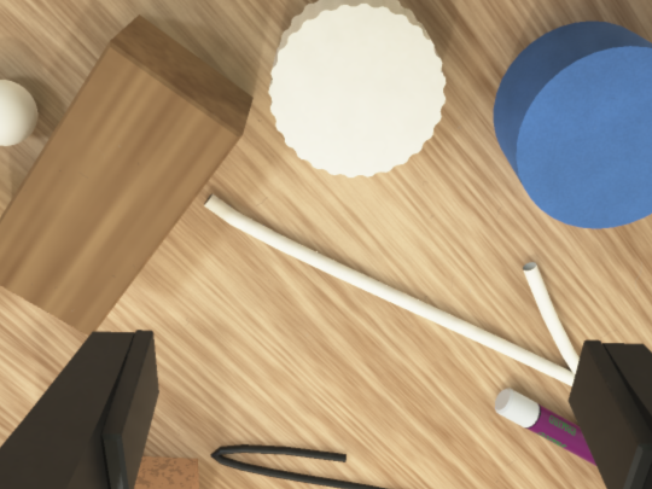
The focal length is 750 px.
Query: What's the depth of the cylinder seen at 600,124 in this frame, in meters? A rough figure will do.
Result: 0.21 m
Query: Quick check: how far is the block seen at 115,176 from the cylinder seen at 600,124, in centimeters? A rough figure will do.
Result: 14 cm
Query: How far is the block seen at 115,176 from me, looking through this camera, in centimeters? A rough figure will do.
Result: 21 cm
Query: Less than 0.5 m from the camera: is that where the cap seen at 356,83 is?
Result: yes
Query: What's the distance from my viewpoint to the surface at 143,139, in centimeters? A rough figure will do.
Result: 20 cm
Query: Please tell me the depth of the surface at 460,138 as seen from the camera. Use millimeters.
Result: 243 mm
